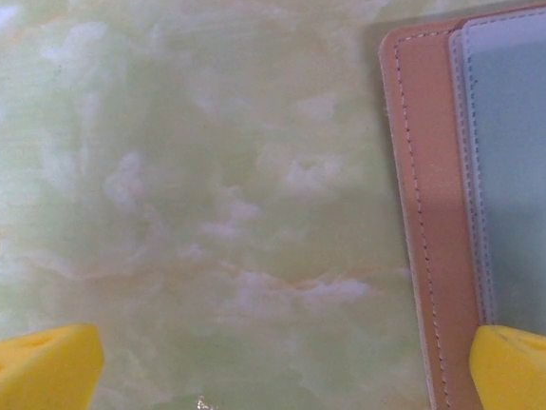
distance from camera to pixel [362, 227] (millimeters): 98
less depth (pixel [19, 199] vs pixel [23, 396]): pixel [23, 396]
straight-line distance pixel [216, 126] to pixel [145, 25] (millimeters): 35
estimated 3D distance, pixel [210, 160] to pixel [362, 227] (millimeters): 44
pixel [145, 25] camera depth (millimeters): 103
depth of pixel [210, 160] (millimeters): 101
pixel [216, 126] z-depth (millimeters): 101
